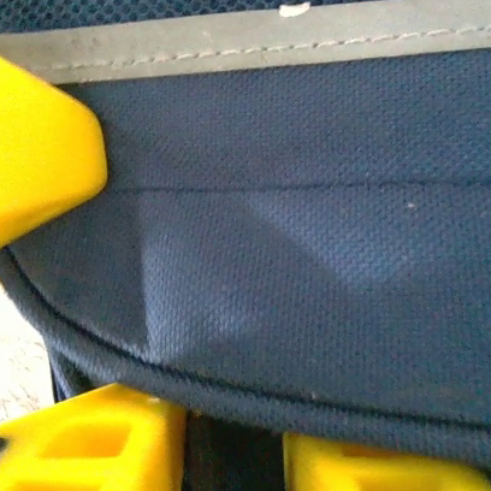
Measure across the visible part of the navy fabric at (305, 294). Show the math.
True span ≈ 6.5 cm
Endpoints: (305, 67), (305, 431)
Apparent span = 431 - 67 = 364 px
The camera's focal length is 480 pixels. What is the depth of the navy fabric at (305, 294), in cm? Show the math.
Distance = focal length × true span / apparent span = 480 × 6.5 / 364 = 8.6 cm
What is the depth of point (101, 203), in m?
0.096
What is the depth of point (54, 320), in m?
0.084
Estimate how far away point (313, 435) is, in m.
0.063
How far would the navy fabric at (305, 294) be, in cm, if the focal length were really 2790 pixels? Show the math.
Distance = focal length × true span / apparent span = 2790 × 6.5 / 364 = 49.8 cm
